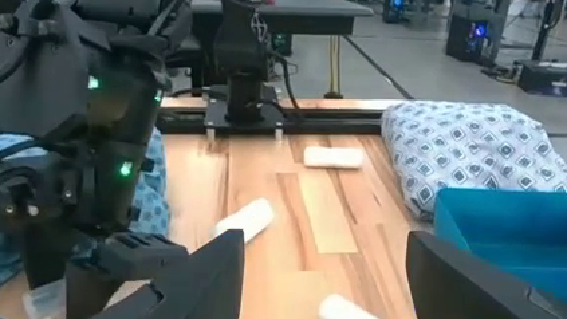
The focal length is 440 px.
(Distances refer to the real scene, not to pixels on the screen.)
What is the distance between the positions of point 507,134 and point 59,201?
1.650 feet

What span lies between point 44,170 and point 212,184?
0.29 m

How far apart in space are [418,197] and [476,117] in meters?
0.18

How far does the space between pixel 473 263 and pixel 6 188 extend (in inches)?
10.88

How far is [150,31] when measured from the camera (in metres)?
0.28

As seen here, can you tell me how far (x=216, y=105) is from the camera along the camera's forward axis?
74.3 cm

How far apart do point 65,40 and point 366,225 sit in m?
0.35

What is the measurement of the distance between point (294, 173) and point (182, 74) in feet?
1.82

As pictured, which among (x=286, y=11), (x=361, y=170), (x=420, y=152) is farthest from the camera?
(x=286, y=11)

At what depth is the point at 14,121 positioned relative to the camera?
0.25 meters

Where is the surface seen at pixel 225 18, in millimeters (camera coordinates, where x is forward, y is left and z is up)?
(626, 81, 200)

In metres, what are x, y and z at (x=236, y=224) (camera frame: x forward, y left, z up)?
(0.437, 0.047, -0.065)

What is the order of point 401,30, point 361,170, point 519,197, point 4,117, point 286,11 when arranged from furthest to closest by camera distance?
point 401,30
point 286,11
point 361,170
point 519,197
point 4,117

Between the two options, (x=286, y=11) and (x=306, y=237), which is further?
(x=286, y=11)

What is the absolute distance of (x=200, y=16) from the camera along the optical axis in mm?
1025

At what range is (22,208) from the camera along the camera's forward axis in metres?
0.27

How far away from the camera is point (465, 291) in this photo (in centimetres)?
7.6

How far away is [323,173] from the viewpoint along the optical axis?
59.3 cm

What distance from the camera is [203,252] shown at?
3.59 inches

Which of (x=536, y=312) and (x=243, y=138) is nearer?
(x=536, y=312)

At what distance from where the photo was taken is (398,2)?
229.62 inches

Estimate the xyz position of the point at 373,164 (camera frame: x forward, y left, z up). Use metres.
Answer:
(0.631, -0.130, -0.007)

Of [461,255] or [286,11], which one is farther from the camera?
[286,11]
